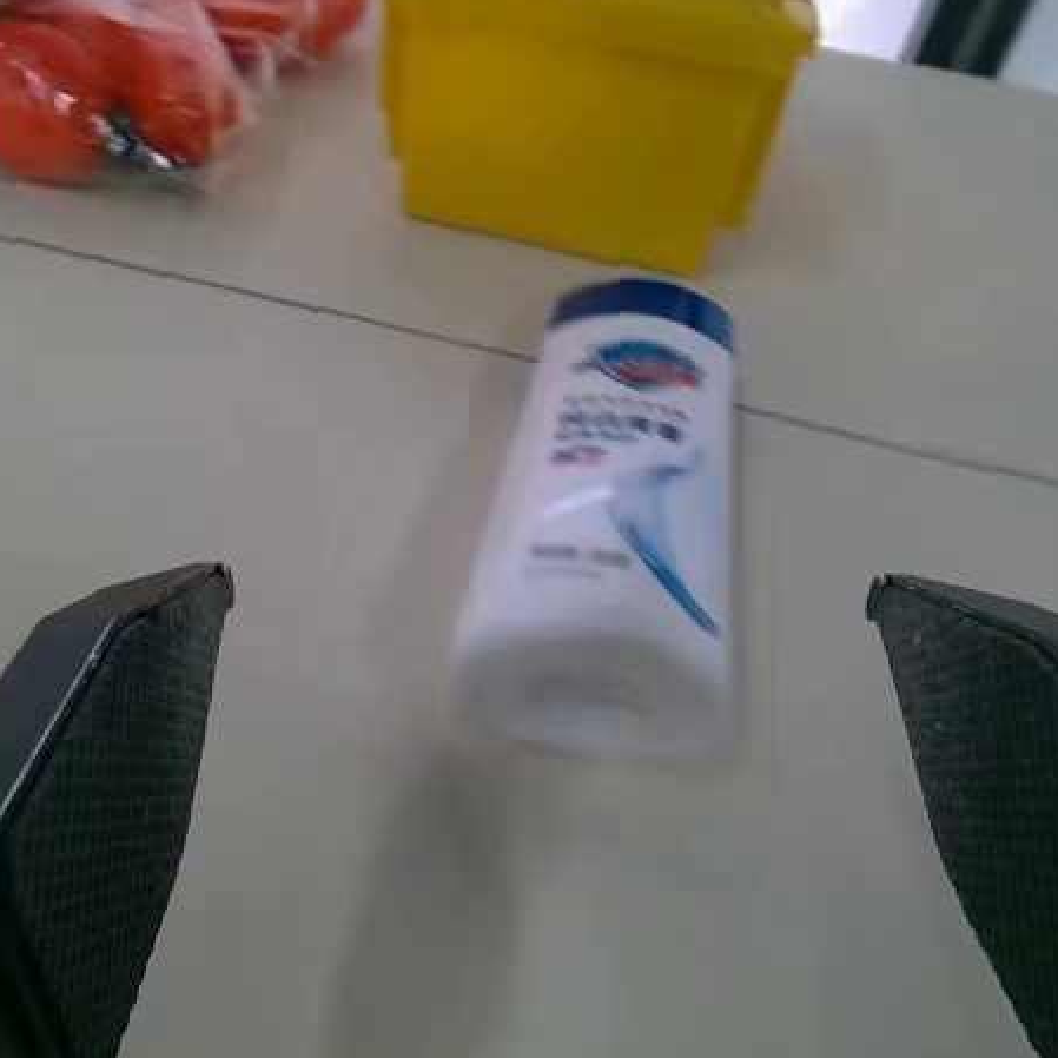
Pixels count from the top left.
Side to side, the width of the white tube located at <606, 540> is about 4.9 cm.
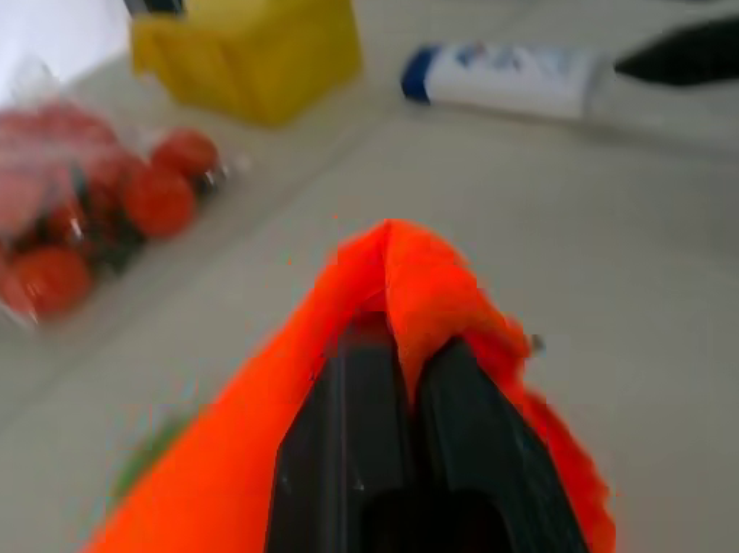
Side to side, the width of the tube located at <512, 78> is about 4.0 cm.
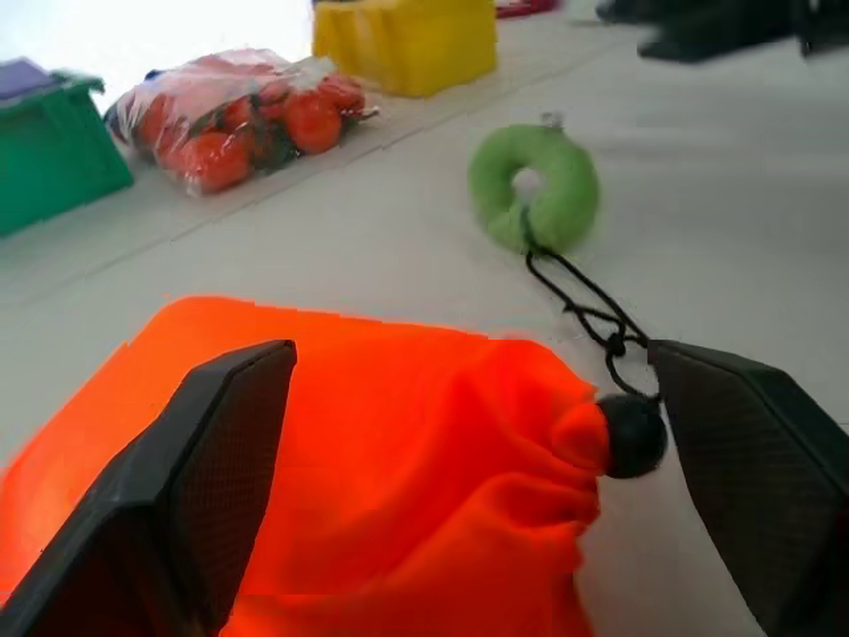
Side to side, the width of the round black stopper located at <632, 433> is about 1.1 cm.
